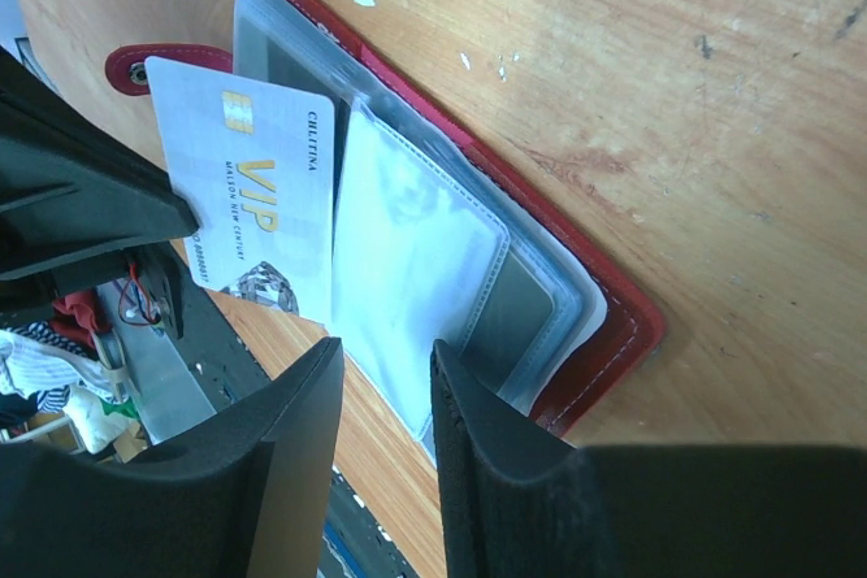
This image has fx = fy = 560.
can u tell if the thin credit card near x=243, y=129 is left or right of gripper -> left
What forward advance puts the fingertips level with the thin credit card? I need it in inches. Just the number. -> 2.0
